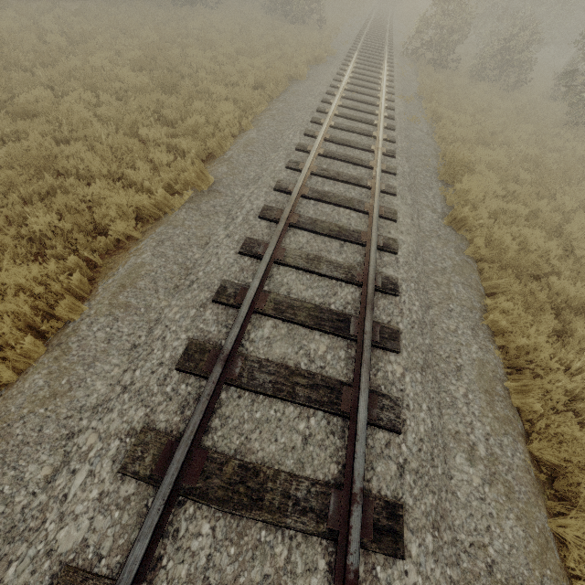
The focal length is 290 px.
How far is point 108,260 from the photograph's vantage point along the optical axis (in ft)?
15.9

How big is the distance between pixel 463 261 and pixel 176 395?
17.5ft

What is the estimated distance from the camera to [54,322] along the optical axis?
143 inches

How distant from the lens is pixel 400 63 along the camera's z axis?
53.7 ft

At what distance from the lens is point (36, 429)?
2.77 meters

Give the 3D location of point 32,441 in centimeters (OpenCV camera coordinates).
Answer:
(-241, 137, 271)

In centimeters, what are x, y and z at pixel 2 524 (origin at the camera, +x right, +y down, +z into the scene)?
(-231, 184, 233)

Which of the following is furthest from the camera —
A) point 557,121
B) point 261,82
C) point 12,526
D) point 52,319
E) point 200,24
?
point 200,24

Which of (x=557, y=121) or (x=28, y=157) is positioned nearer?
(x=28, y=157)

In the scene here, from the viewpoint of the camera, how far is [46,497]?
243 cm

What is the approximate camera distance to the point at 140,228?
16.4 ft

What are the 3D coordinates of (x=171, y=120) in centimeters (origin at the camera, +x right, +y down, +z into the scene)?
(-339, -483, 820)

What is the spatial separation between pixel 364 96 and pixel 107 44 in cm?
1015

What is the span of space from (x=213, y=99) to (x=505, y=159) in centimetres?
978

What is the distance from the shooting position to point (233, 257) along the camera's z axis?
174 inches

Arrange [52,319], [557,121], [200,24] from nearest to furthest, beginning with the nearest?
1. [52,319]
2. [557,121]
3. [200,24]

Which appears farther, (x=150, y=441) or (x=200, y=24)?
(x=200, y=24)

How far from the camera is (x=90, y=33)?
11555 mm

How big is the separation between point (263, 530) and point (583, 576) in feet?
11.1

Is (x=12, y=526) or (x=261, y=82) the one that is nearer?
(x=12, y=526)

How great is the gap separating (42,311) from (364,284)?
174 inches

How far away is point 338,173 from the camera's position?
654cm

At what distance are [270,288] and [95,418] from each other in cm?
242
